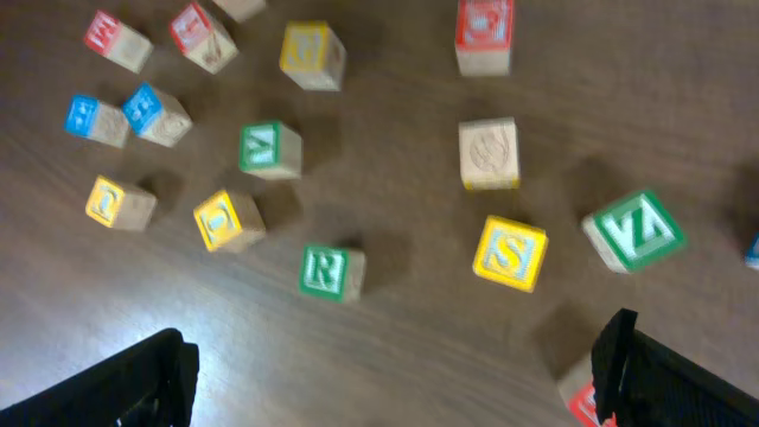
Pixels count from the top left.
Is the wooden letter block @ (114, 40) less than 0.07 metres wide?
A: No
B: Yes
-> B
To reach the yellow block @ (512, 242), which way would the wooden letter block @ (114, 40) need to slide across the image, right or left?
A: left
B: right
-> B
Is the yellow block @ (512, 242) less than 0.02 metres in width?
A: No
B: Yes
-> A
